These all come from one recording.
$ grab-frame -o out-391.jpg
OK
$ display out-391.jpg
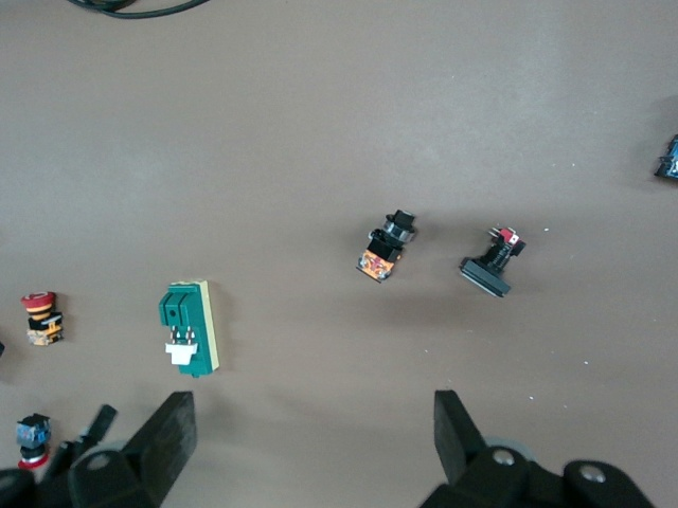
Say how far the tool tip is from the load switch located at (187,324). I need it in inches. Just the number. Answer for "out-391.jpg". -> 14.7
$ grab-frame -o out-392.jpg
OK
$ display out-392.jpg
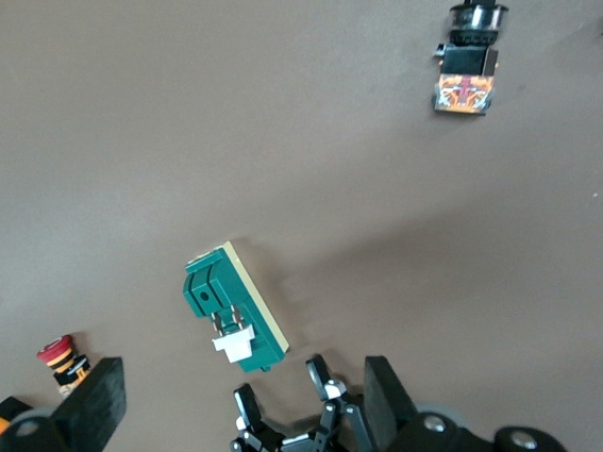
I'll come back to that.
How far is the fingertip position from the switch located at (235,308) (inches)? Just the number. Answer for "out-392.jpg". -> 8.0
